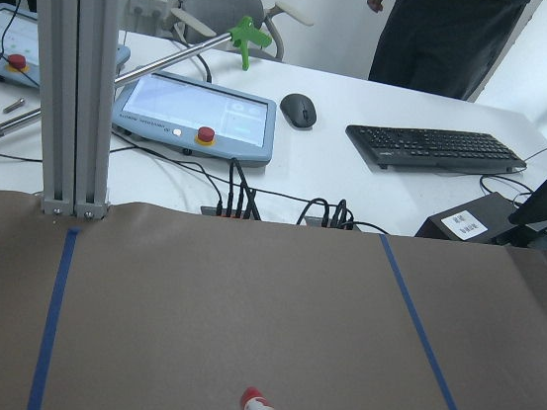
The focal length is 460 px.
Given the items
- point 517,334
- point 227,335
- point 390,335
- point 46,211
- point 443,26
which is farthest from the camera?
point 443,26

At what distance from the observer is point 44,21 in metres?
0.374

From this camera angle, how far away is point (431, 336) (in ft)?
1.788

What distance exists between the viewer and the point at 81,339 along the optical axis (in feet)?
1.359

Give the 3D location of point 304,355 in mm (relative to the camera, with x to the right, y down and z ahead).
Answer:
(32, 155, 473)

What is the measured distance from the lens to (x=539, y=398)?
0.525 meters

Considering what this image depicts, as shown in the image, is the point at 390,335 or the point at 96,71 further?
the point at 390,335

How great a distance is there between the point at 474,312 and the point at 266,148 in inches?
17.42

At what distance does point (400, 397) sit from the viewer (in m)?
0.471

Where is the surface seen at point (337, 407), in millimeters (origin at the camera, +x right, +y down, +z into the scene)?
(62, 195, 443)

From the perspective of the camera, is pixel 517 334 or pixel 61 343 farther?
pixel 517 334

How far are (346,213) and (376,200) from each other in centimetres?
18.4

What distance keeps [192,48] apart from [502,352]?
0.786m

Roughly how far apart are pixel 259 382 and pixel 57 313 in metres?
0.201

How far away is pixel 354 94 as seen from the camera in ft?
3.947

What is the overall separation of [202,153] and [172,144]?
0.192 ft

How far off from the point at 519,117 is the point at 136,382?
140.7 cm

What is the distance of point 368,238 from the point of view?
64.0cm

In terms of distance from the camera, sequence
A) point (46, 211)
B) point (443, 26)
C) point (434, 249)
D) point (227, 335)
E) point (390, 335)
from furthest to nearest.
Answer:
point (443, 26)
point (434, 249)
point (390, 335)
point (46, 211)
point (227, 335)

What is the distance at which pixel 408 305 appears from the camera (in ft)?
1.873

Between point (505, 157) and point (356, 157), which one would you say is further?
point (505, 157)

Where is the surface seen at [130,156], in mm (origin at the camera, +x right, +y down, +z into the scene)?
(-244, -83, 775)

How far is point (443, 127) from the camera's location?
121.4 centimetres
